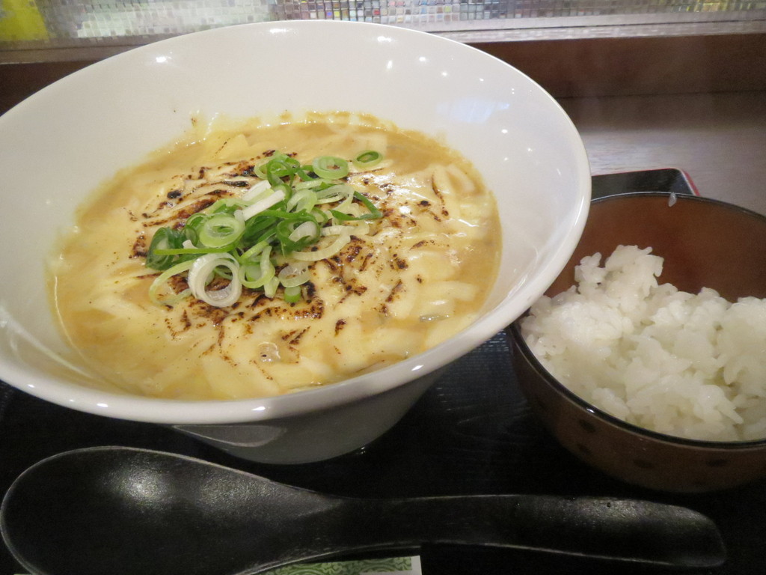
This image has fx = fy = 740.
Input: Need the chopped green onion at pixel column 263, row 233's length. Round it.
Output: roughly 10 centimeters
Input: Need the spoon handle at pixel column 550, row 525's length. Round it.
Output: roughly 11 centimeters
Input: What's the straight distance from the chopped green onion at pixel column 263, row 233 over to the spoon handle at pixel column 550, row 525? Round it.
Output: roughly 14 centimeters
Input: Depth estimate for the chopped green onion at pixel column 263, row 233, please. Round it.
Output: roughly 27 centimeters
